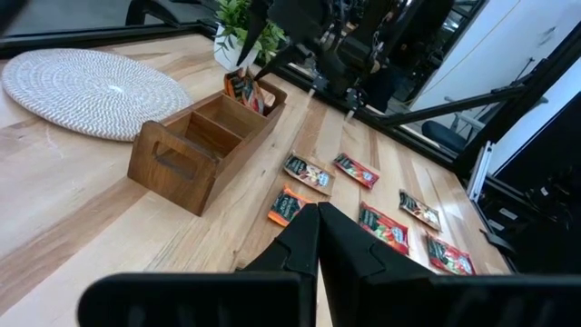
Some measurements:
In the tool frame, the up-or-down offset from the tool line to the red tea sachet at (376, 222) is 15.0 cm down.
Along the tool axis, the red tea sachet at (376, 222) sits beyond the tool tip by 24.8 cm.
The forward distance from the fingertips along the gripper's pointing direction to the brown wooden three-compartment tray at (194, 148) is 13.6 cm.
Seen from the wrist camera, the red tea sachet at (376, 222) is offset from the fingertips by 10.1 cm right.
